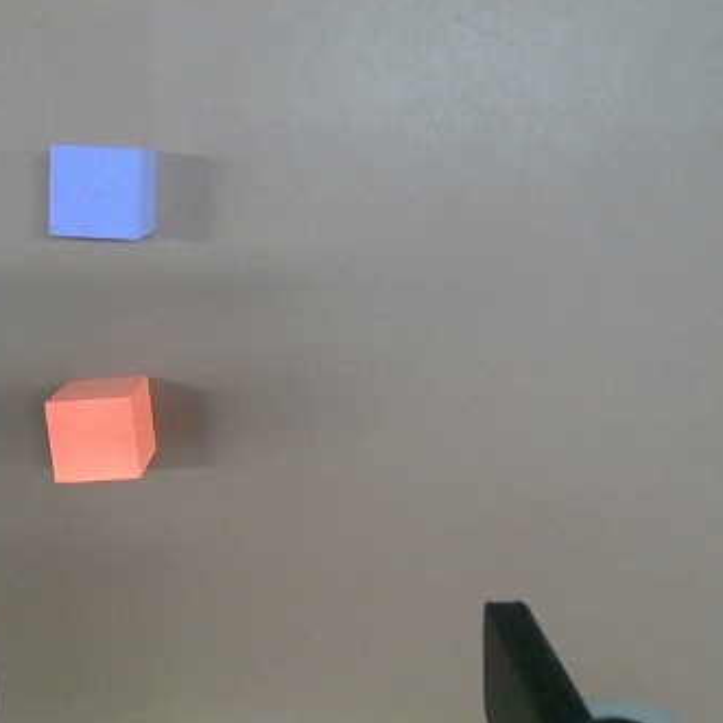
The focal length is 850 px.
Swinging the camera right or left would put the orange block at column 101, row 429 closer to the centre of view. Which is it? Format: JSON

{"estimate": "left"}

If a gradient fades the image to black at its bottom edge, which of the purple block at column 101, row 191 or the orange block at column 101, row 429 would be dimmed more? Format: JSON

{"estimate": "the orange block"}

